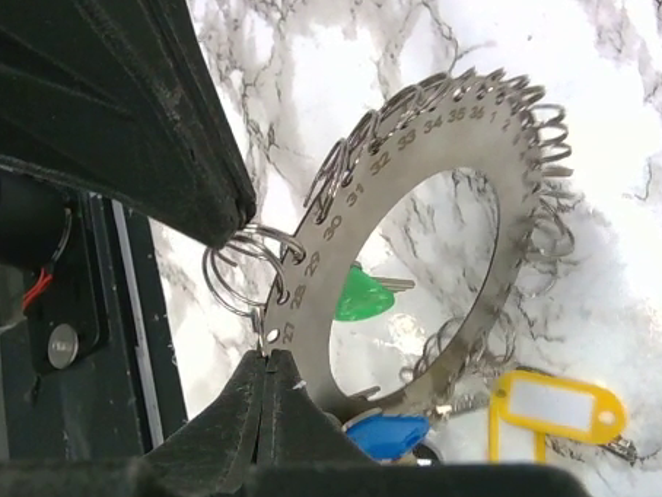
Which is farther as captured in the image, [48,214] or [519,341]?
[48,214]

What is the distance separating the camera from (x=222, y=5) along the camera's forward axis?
1.256ft

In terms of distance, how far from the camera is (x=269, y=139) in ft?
1.105

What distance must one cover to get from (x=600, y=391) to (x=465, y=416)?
54mm

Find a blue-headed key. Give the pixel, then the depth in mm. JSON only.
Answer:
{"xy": [384, 436], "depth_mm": 193}

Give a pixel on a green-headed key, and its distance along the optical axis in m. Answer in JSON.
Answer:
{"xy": [363, 295], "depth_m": 0.173}

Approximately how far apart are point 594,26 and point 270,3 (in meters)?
0.190

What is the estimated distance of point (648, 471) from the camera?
0.699ft

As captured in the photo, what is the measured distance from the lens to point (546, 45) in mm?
272

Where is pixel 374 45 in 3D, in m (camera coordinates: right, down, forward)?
(0.023, -0.108, 0.317)

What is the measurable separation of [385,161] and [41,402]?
338mm

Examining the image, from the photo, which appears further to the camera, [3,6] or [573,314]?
[573,314]

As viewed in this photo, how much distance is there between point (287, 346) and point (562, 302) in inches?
5.49

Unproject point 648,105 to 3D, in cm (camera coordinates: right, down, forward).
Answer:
(12.9, -5.8, 24.5)

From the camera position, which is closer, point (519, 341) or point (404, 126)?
point (404, 126)

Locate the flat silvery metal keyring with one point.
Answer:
(509, 184)

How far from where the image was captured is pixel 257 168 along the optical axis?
0.336 m

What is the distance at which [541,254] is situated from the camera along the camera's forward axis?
0.820ft

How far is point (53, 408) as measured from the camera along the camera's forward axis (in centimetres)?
37.0

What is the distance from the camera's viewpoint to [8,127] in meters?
0.117
